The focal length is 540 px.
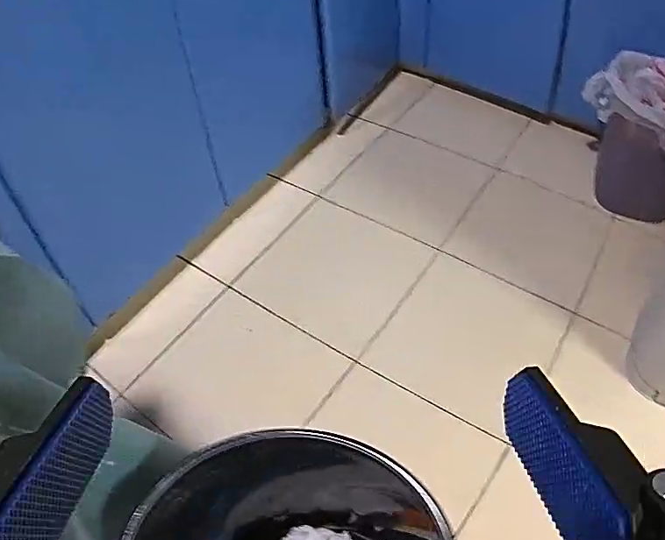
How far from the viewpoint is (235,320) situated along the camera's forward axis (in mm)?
978

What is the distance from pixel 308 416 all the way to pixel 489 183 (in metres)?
0.666

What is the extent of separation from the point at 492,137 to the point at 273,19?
2.064 ft

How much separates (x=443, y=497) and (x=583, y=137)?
982mm

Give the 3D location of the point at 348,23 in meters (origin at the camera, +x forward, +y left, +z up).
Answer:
(1.155, -0.042, 0.568)

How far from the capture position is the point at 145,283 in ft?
3.259

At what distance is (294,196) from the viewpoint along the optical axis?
1185 millimetres

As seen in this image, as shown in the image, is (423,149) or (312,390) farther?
(423,149)

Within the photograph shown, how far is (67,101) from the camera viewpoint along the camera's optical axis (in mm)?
674

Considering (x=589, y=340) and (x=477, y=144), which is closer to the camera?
(x=589, y=340)

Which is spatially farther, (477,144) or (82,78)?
(477,144)

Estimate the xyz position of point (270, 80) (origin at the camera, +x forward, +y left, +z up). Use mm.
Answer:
(1037, 123, 382)

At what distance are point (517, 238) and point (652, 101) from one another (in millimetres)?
402

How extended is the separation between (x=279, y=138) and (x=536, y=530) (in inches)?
36.10

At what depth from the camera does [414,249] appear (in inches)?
42.01

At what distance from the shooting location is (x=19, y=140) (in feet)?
2.086

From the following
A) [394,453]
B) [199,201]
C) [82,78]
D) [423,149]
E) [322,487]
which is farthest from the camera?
[423,149]

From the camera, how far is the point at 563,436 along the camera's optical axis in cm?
8.8

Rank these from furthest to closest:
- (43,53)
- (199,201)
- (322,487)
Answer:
(199,201) → (43,53) → (322,487)

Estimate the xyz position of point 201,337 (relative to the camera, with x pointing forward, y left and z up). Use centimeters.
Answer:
(95.6, 23.7, -12.4)

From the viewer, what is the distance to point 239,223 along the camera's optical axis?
1138mm

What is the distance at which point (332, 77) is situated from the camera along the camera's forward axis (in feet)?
3.911

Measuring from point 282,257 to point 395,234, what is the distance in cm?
23.2
